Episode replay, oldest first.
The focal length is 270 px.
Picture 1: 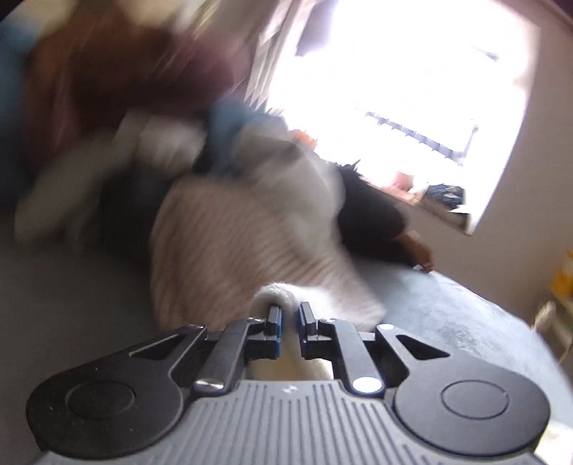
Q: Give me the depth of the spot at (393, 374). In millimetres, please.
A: about 70 millimetres
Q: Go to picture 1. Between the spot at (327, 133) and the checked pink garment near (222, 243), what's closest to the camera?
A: the checked pink garment near (222, 243)
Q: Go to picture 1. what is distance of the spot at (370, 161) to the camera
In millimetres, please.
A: about 2188 millimetres
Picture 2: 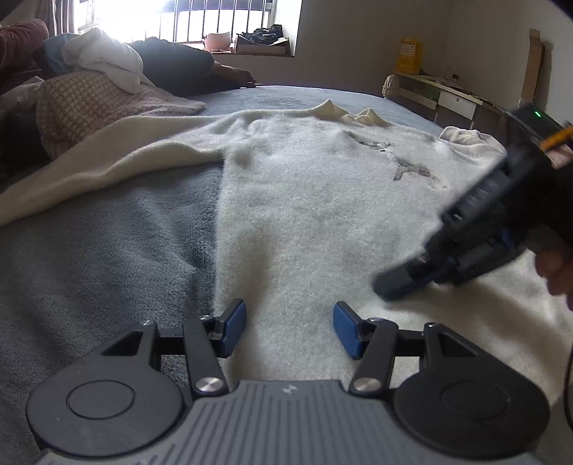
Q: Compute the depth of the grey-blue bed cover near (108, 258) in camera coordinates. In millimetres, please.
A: about 171 millimetres
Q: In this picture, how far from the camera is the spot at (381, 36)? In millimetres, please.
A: about 1367 millimetres
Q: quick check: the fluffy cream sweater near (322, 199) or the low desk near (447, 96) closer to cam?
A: the fluffy cream sweater
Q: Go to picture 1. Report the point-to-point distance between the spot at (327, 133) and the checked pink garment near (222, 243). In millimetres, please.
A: about 2281 millimetres
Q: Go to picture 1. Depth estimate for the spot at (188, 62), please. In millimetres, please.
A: about 387 millimetres
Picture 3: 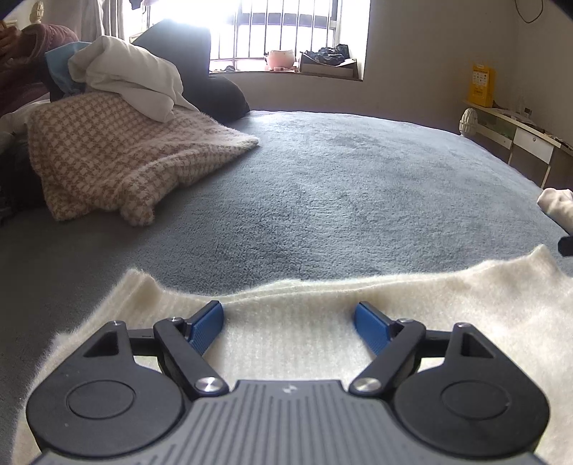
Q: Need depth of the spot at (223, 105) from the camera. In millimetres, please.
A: about 593 millimetres
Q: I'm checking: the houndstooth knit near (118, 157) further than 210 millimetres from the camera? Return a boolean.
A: true
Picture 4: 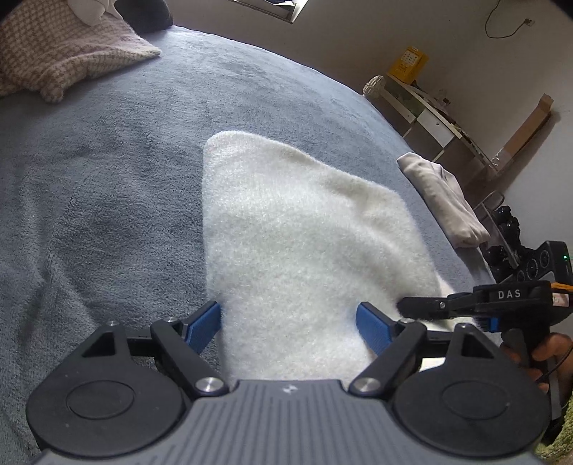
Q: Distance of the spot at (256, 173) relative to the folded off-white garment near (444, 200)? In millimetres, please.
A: about 467 millimetres
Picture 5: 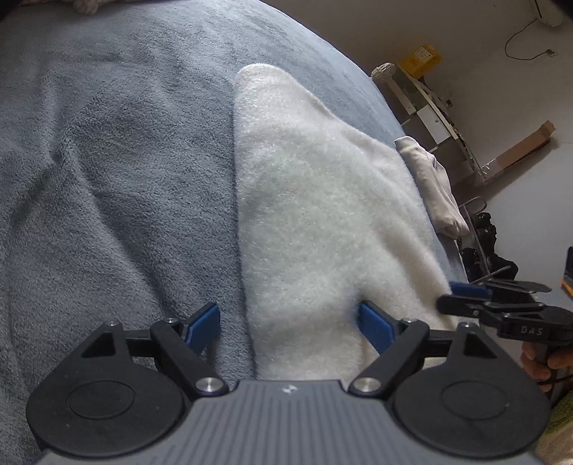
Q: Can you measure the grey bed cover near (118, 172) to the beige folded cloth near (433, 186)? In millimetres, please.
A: about 587 millimetres
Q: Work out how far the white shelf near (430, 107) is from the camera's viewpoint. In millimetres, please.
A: about 1267 millimetres
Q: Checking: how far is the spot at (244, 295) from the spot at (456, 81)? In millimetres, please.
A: about 2313 millimetres
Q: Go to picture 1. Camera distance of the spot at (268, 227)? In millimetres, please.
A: about 322 millimetres
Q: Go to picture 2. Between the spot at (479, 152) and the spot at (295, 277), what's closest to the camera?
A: the spot at (295, 277)
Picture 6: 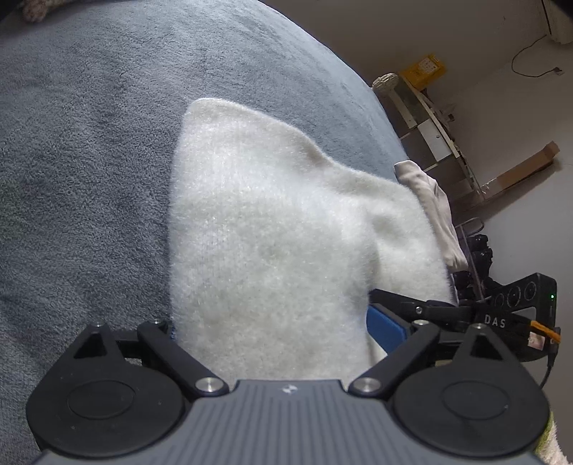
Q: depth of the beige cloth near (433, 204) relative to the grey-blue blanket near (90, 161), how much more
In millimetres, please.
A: about 374 millimetres
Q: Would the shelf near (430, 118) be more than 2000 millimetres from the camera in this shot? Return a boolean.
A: false
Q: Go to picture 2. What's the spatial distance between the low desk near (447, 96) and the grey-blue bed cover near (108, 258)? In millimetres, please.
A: about 1734 millimetres
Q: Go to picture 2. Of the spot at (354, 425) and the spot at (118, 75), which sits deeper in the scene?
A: the spot at (118, 75)
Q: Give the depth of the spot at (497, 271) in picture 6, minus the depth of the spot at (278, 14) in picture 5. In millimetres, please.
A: 608 millimetres
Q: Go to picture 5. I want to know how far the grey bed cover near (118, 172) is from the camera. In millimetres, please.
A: about 144 millimetres
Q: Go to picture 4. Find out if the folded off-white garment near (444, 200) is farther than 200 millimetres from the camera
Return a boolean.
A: true
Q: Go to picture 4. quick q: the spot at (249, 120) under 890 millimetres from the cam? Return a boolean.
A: true
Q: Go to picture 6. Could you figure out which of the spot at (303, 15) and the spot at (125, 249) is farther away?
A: the spot at (303, 15)
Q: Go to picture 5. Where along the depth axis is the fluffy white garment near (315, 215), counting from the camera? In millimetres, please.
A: about 173 millimetres
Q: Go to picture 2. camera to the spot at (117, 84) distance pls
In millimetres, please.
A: about 371 millimetres
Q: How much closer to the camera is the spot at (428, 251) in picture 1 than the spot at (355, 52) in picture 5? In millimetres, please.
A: 581 millimetres
